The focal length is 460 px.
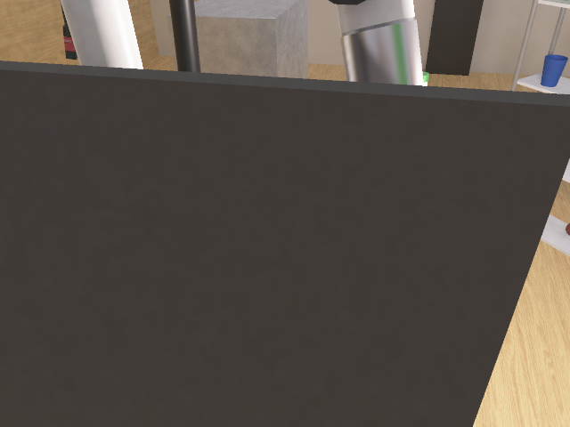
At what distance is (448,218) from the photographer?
312 mm

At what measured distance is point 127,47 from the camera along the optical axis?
51.3 centimetres

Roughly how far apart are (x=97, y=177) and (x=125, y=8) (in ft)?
0.76

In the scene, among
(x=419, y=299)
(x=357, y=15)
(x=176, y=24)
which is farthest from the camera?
(x=176, y=24)

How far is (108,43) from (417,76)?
1.072 feet

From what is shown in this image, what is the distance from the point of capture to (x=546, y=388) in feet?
4.69

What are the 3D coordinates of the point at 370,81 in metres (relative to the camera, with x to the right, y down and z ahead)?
(0.076, -0.118, 0.411)

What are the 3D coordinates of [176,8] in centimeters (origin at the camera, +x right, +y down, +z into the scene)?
(-24.7, -46.9, 105.0)

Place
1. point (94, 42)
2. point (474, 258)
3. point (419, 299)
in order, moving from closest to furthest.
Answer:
point (474, 258) < point (419, 299) < point (94, 42)

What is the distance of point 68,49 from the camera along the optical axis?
1.36 metres

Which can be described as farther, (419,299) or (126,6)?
(126,6)

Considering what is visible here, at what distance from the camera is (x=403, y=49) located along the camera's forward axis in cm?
40.0

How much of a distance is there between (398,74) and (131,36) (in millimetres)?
304

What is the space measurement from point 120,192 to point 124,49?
0.21 m

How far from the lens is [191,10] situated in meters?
1.06

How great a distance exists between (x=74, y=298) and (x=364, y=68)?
0.37m

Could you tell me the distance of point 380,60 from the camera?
1.317ft

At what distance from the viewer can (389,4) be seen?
389 mm

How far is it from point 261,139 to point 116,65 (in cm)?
28.4

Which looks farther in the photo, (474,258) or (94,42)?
(94,42)

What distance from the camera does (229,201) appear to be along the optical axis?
1.162ft

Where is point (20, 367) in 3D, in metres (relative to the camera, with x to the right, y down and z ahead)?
(-0.347, 0.203, 0.604)
